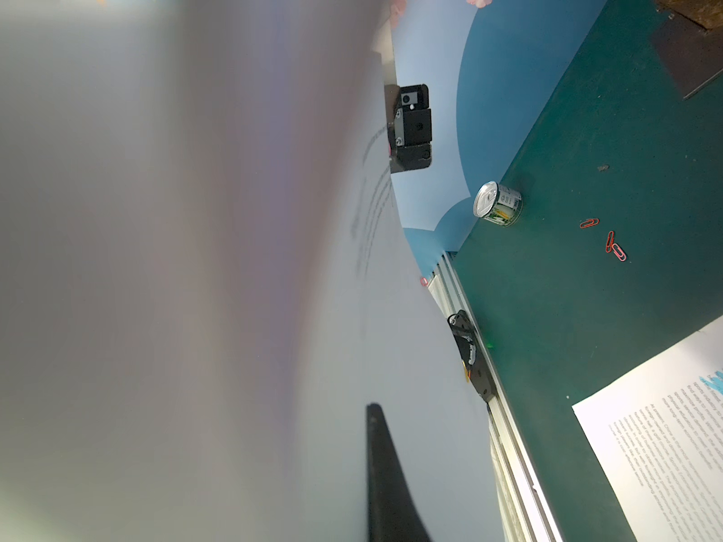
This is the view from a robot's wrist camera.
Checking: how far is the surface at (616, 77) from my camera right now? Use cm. approx. 47.6 cm
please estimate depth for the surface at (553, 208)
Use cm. approx. 53.5 cm
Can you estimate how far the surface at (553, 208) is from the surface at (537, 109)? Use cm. approx. 25.0 cm
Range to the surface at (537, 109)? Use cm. approx. 64.4 cm
